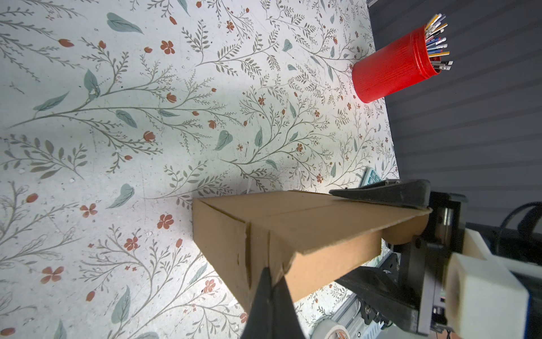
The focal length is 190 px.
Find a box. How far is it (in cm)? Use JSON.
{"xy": [311, 236], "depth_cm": 9.2}
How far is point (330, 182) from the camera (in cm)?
40.5
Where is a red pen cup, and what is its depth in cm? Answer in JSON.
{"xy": [398, 66], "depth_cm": 41.1}
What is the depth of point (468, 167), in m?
0.535
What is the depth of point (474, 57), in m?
0.486
